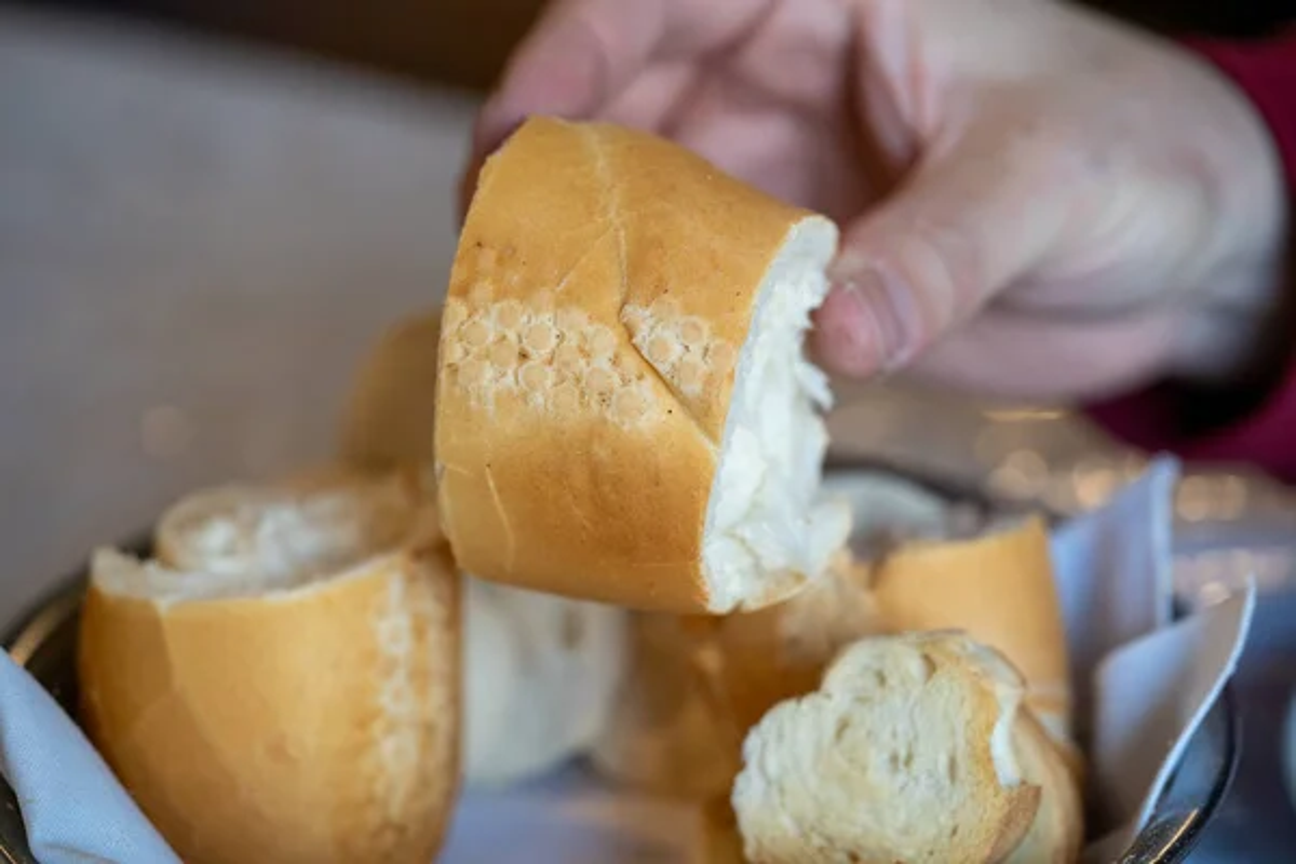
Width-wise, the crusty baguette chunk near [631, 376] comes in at 2.2 inches.
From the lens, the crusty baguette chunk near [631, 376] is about 13.1 inches away.
